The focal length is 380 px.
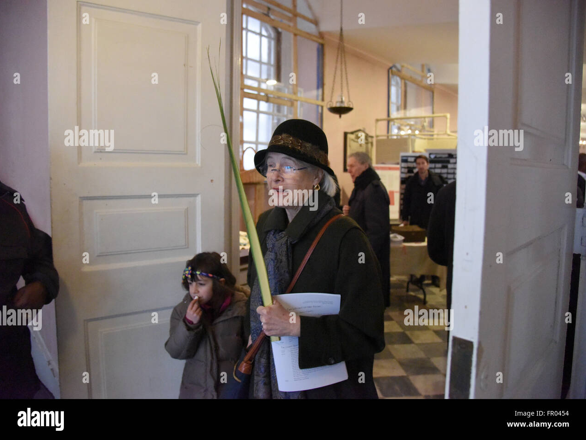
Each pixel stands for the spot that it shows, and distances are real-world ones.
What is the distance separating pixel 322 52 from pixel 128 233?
5.70 metres

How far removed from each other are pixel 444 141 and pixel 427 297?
3.93 meters

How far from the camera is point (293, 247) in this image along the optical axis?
1207 mm

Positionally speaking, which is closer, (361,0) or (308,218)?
(308,218)

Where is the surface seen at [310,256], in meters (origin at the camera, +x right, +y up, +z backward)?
(0.05, -0.11, -1.16)

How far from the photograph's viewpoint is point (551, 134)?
1.06 m

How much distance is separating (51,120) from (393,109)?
8162mm

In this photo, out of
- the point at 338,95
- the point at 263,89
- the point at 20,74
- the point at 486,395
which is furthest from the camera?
the point at 338,95

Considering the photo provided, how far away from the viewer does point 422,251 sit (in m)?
4.28

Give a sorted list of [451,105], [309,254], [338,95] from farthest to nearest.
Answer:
[451,105]
[338,95]
[309,254]

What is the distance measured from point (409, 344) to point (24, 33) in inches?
141

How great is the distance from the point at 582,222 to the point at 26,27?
270 cm

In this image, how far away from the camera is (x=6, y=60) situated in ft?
6.65

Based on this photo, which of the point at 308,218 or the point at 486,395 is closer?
the point at 486,395

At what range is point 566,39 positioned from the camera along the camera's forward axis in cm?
115

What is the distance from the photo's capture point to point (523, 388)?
3.06 feet

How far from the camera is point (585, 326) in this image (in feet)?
4.20

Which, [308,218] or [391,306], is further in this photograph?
[391,306]

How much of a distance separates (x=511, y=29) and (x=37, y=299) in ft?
5.59

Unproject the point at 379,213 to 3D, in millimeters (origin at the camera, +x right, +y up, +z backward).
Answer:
(827, 59, -3578)

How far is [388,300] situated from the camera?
4.09m

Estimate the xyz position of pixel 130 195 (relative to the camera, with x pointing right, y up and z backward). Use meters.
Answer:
(-0.72, 0.11, -1.66)

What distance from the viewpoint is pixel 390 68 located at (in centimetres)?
812
